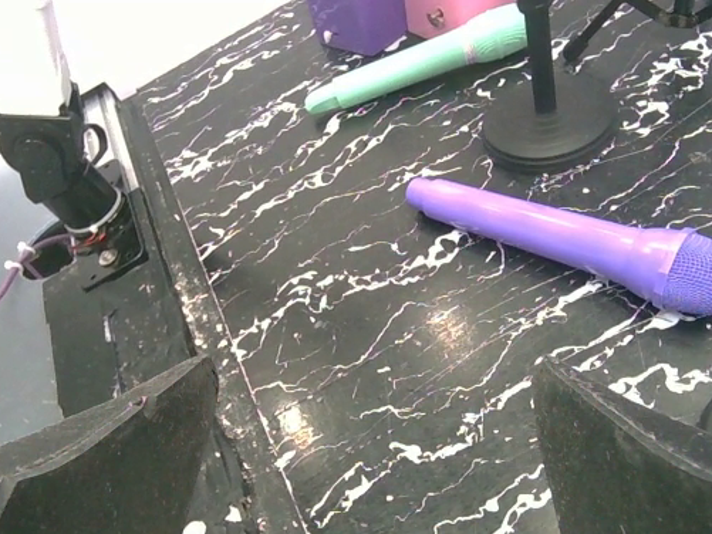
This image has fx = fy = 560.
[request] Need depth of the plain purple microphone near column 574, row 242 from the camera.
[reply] 348mm
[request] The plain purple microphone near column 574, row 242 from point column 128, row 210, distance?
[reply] 454mm
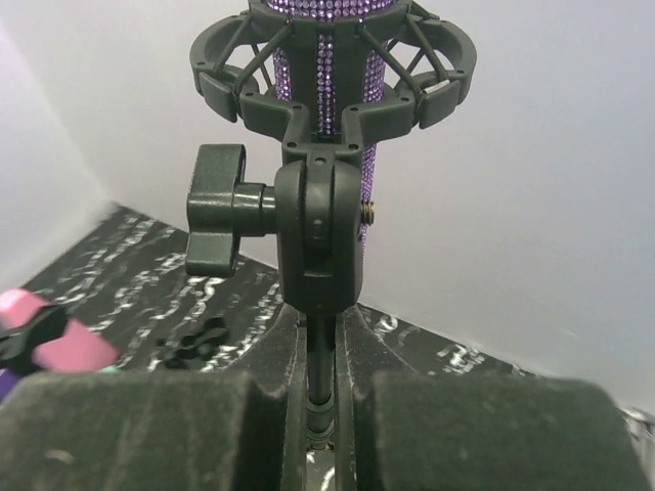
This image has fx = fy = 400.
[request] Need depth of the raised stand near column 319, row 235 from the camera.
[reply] 91mm
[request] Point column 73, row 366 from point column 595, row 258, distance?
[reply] 753mm
